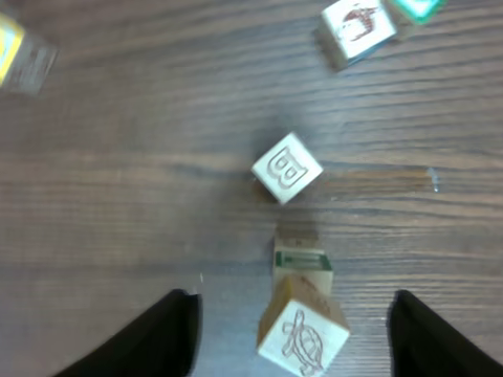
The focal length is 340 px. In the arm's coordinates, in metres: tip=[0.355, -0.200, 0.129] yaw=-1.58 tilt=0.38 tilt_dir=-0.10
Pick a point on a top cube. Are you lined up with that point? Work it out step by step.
Top cube: pixel (304, 337)
Going straight down, the gripper lands at: (273, 223)
Offset right in the picture ~ 0.012 m
Offset up in the picture ~ -0.033 m
Picture right, in the arm's axes = (cos(yaw), sin(yaw)) = (cos(-1.58), sin(-1.58)) = (-0.009, -1.000)
Picture up, in the arm's axes = (-sin(yaw), cos(yaw)) = (1.000, -0.009)
Move = offset right * picture right + offset up * picture up = 0.012 * (-0.009, -1.000) + (-0.033) * (1.000, -0.009) = (-0.033, -0.012) m
New position = tip + move = (0.355, -0.200) + (-0.033, -0.012) = (0.322, -0.212) m
Length of the move = sqrt((-0.033)**2 + (-0.012)**2) = 0.035 m
Lined up (within 0.02 m)? 0.035 >= 0.02, so no
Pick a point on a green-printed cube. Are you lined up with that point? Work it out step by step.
Green-printed cube: pixel (302, 260)
Going straight down, the gripper lands at: (273, 223)
Offset right in the picture ~ 0.015 m
Offset up in the picture ~ -0.011 m
Picture right, in the arm's axes = (cos(yaw), sin(yaw)) = (cos(-1.58), sin(-1.58)) = (-0.009, -1.000)
Picture up, in the arm's axes = (-sin(yaw), cos(yaw)) = (1.000, -0.009)
Move = offset right * picture right + offset up * picture up = 0.015 * (-0.009, -1.000) + (-0.011) * (1.000, -0.009) = (-0.011, -0.015) m
New position = tip + move = (0.355, -0.200) + (-0.011, -0.015) = (0.344, -0.215) m
Length of the move = sqrt((-0.011)**2 + (-0.015)**2) = 0.019 m
Lined up (within 0.02 m)? 0.019 < 0.02, so yes
